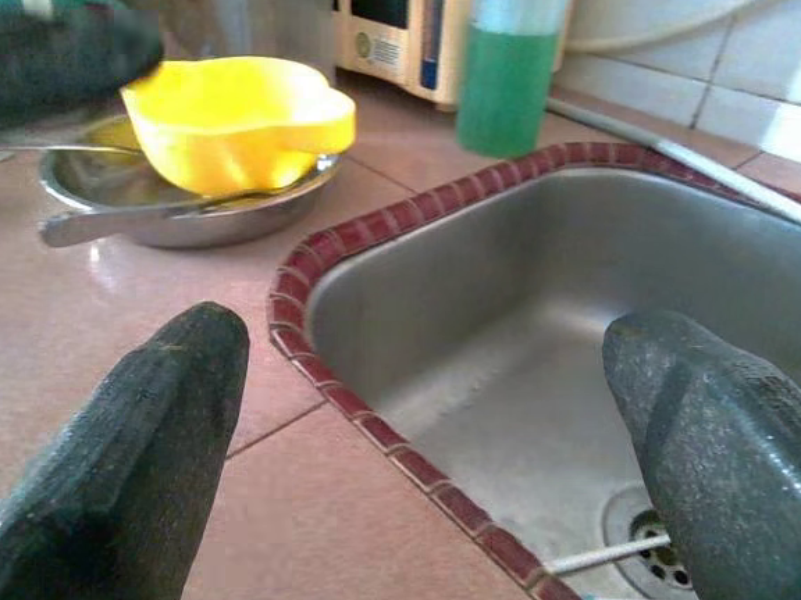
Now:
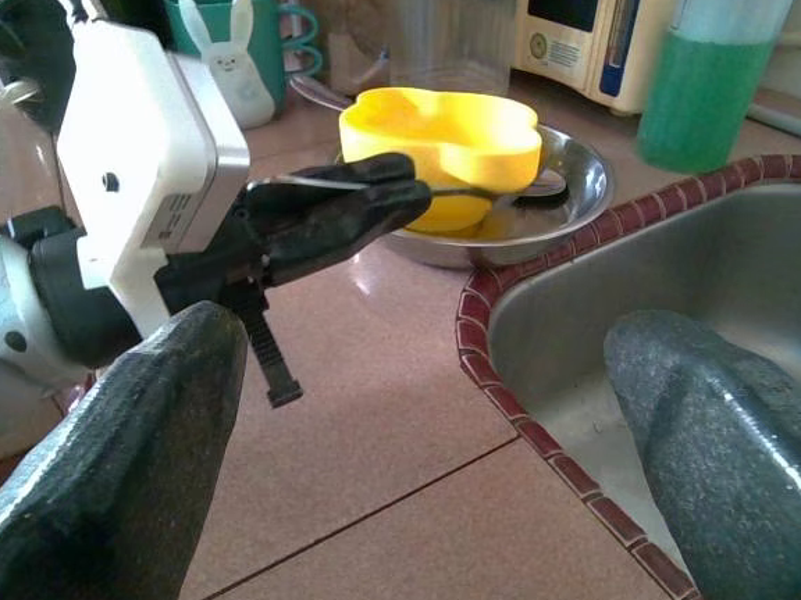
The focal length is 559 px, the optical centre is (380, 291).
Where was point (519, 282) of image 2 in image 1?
[342, 261]
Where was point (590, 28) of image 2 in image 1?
[405, 25]
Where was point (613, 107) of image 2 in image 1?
[434, 100]
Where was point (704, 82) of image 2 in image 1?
[504, 70]
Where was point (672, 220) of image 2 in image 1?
[492, 199]
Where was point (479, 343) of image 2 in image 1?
[294, 319]
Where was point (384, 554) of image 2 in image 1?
hidden
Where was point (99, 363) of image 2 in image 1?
out of view
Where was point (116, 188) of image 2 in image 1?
out of view
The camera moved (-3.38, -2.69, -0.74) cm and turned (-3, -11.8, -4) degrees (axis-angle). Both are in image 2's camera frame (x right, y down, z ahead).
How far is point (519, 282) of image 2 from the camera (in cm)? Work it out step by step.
Same point in image 1: (342, 261)
Lens distortion: small
With the camera's turn undone = (342, 261) rotated by (3, 11.8, 4) degrees = (461, 233)
Shift in x = 461 - 519 = -58 px
Pixels from centre = 461 - 380 = 81 px
Depth = (focal length · move right - pixels from centre · move ahead) / shift = (559 · (-3.38) - 81 · (-0.74)) / (-58) = (-1889.42 - (-59.94)) / (-58) = -1829.48 / (-58) = 31.5 cm
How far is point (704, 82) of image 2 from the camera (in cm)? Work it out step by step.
Same point in image 1: (504, 70)
Lens distortion: small
With the camera's turn undone = (504, 70) rotated by (3, 11.8, 4) degrees = (655, 32)
Shift in y = 32 - 82 = -50 px
Pixels from centre = 32 - 291 = -259 px
Depth = (focal length · move down - pixels from centre · move ahead) / shift = (559 · (-2.69) - (-259) · (-0.74)) / (-50) = (-1503.71 - 191.66) / (-50) = -1695.37 / (-50) = 33.9 cm
